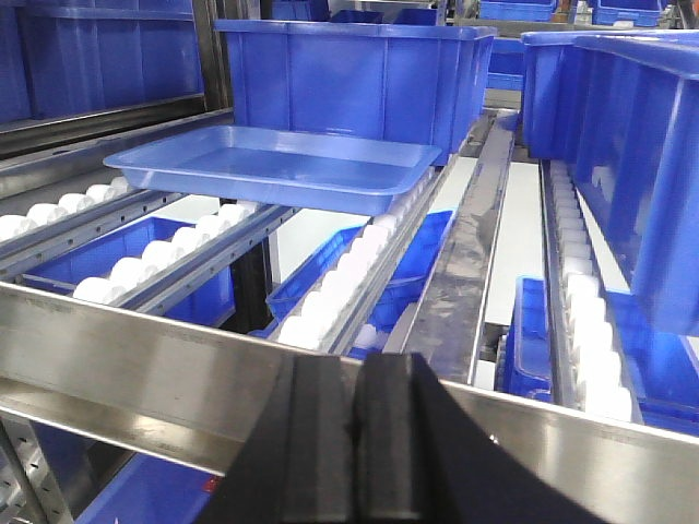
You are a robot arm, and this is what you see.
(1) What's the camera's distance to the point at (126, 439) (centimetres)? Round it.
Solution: Estimated at 33 cm.
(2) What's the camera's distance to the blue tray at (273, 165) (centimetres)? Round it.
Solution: Estimated at 68 cm.
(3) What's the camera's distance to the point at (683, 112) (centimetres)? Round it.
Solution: Estimated at 31 cm.
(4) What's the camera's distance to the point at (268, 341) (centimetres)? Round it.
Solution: Estimated at 28 cm.
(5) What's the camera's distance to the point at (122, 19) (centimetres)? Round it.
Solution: Estimated at 84 cm.
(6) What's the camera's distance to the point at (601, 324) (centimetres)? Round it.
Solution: Estimated at 33 cm.
